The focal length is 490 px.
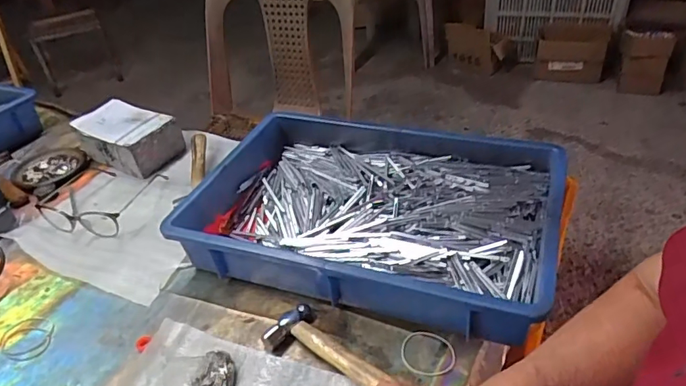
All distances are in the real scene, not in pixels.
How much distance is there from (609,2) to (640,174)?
0.607m

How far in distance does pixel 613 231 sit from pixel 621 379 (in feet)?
3.392

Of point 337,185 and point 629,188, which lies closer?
point 337,185

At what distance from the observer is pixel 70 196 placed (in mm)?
749

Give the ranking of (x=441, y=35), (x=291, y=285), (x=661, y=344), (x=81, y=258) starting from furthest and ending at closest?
(x=441, y=35)
(x=81, y=258)
(x=291, y=285)
(x=661, y=344)

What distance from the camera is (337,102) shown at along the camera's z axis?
1908 mm

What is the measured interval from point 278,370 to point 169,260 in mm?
222

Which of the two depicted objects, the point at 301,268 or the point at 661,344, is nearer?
the point at 661,344

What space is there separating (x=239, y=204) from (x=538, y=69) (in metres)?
1.418

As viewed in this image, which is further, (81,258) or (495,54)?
(495,54)

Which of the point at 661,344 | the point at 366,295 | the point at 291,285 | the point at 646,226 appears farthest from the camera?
the point at 646,226

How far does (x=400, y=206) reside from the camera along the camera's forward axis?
0.605 meters

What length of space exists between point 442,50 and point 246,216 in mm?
1419

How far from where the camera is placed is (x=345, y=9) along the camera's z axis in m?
0.990

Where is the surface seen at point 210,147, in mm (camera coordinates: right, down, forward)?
(-215, -73, 804)

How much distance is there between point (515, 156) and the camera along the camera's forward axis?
637mm

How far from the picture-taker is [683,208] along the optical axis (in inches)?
48.69

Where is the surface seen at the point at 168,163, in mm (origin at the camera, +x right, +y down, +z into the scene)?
(-277, -47, 789)

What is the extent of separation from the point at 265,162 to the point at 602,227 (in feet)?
3.104

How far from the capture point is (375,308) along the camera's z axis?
51.8cm

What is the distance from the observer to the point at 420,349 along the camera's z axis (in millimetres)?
491

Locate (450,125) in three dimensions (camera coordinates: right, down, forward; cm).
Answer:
(36.3, -22.7, 166.7)

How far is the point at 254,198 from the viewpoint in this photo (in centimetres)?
68.4
